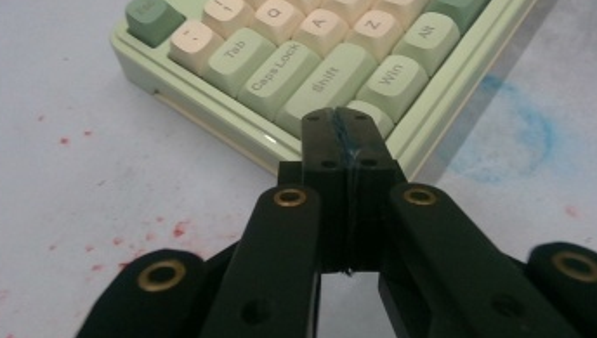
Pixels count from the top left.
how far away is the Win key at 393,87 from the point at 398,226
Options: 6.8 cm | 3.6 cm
6.8 cm
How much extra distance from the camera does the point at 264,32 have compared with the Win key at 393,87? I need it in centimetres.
2.4 cm
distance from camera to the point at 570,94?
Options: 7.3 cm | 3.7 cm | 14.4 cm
14.4 cm
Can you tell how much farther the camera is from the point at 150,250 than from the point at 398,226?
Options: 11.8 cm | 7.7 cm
7.7 cm
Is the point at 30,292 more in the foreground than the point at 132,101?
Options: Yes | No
Yes
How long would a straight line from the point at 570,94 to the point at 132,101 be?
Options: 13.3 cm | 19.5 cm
19.5 cm
